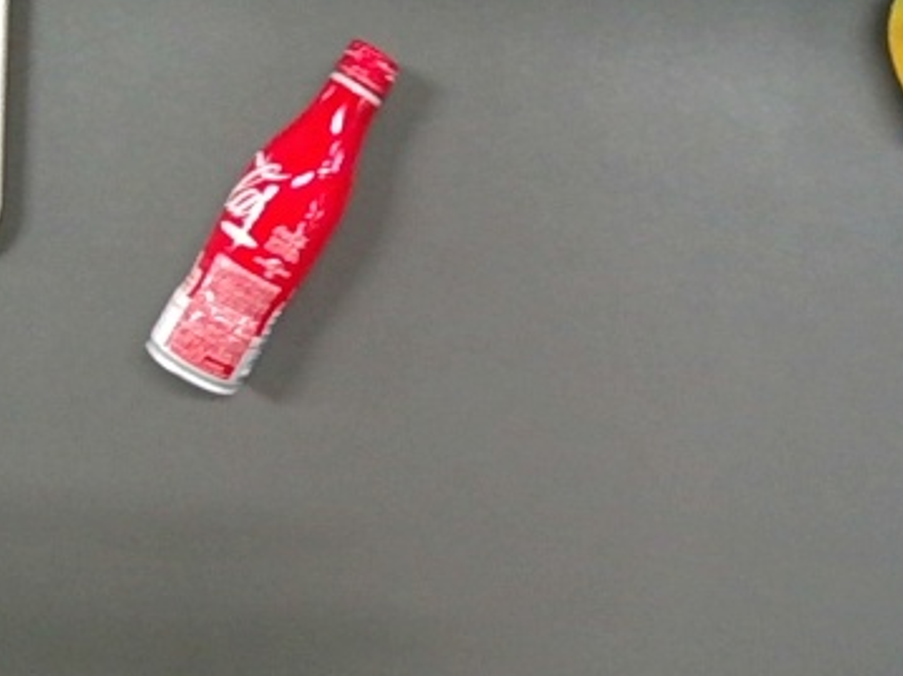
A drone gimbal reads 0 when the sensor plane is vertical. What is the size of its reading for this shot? 86 degrees
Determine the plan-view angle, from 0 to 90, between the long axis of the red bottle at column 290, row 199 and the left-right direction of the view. 57 degrees
